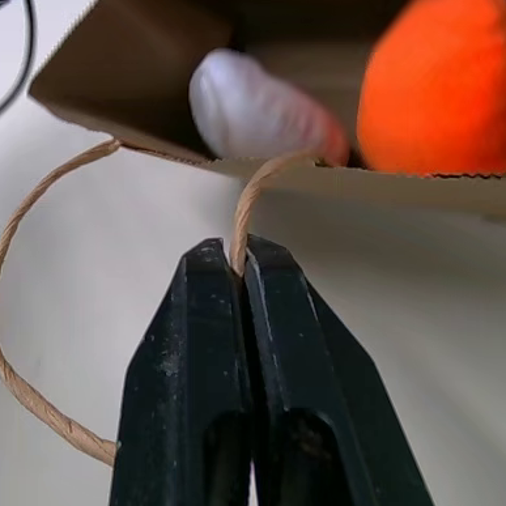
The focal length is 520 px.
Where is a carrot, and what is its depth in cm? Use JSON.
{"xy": [442, 75], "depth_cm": 19.7}
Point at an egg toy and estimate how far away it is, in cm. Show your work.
Pixel: (259, 114)
Edge pixels: (189, 104), (320, 105)
Apparent size = sqrt((320 - 189)^2 + (105 - 104)^2) = 131 px
Actual size ≈ 6.3 cm
Distance from the camera = focal length * actual size / apparent size = 520 * 6.3 / 131 = 25.0 cm
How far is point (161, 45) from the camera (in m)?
0.273
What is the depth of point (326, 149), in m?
0.244
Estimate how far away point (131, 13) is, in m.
0.259
